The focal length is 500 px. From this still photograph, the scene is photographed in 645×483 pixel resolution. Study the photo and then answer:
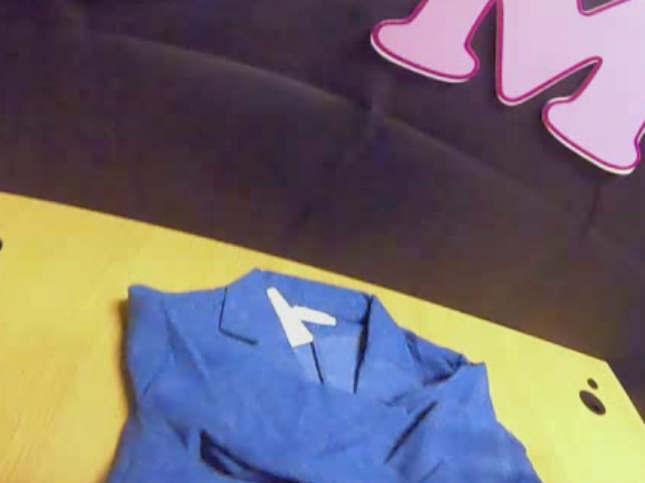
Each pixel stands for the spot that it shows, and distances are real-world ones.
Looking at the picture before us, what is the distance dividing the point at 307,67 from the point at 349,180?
160 mm

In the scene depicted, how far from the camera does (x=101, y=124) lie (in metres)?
0.488

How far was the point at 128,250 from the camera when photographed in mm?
530

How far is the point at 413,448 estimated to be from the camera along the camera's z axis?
366mm

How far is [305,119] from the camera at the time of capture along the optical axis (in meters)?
0.514

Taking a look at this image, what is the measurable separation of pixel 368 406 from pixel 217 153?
34.4 cm

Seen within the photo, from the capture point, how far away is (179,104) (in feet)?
1.600

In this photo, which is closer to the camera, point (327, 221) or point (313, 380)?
point (313, 380)

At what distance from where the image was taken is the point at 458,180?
56.3 cm

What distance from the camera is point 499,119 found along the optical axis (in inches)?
19.95

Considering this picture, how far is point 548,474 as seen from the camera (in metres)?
0.437

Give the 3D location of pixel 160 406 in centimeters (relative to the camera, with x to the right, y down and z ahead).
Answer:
(-12.0, 13.5, 32.6)

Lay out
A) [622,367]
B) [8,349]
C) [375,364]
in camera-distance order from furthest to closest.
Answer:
[622,367]
[375,364]
[8,349]

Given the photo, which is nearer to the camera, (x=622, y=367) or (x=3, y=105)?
(x=3, y=105)

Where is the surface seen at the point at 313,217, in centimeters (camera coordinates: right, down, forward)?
(-1.1, -3.4, 59.5)

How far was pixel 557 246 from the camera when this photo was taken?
591 millimetres

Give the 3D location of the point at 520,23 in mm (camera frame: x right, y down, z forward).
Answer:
(197, -261, 418)

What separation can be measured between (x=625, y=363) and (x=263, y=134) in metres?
0.727

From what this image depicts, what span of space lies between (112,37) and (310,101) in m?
0.217

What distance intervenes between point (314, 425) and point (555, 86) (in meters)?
0.468

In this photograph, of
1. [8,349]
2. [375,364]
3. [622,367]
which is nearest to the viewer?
[8,349]

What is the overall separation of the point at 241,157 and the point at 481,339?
41.0 centimetres

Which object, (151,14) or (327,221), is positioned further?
(327,221)
